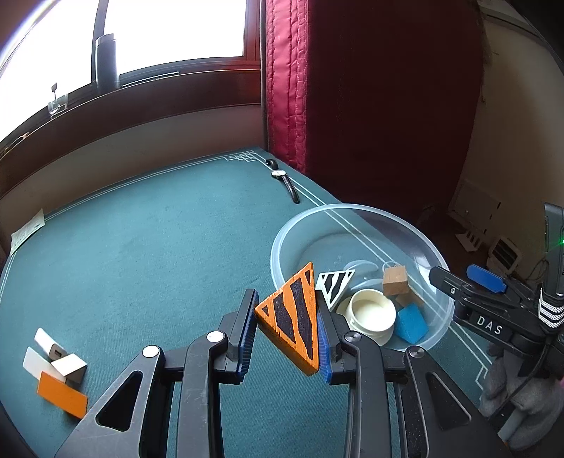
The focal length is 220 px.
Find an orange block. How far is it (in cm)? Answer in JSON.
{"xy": [286, 319], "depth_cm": 9.5}
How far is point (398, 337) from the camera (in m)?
0.185
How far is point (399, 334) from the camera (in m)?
0.181
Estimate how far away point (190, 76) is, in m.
0.405
